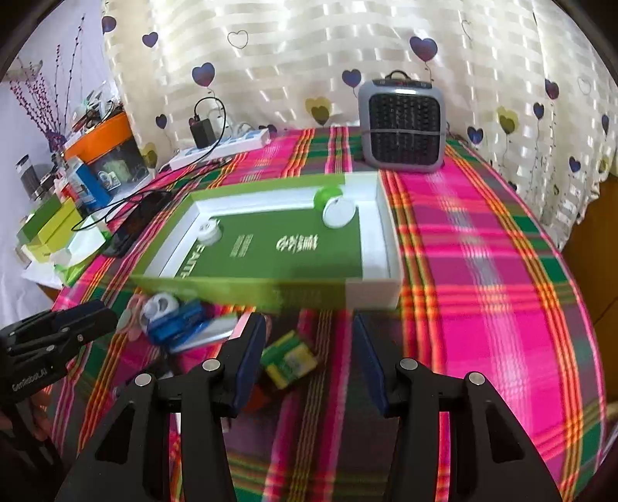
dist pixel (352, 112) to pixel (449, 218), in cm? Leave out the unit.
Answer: 38.8
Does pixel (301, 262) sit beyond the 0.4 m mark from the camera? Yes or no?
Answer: No.
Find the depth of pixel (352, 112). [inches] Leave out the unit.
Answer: 18.5
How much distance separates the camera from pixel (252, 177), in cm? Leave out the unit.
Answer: 34.8
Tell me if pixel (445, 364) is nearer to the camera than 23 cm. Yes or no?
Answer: Yes.
